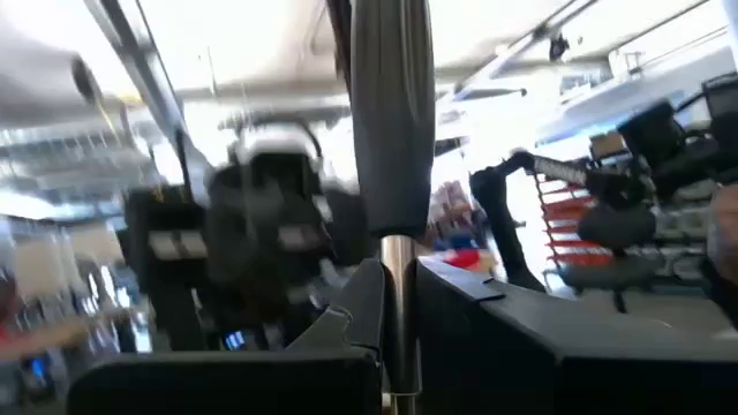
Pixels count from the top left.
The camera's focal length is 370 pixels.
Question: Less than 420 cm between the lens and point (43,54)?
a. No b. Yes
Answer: b.

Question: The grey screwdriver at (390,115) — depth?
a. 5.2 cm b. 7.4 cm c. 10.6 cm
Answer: c.

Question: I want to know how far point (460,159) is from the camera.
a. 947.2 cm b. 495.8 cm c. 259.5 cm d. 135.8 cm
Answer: b.

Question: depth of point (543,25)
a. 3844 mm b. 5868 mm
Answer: a.

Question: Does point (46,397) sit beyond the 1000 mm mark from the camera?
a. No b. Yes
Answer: b.

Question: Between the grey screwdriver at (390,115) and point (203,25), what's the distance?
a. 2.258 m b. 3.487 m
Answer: b.

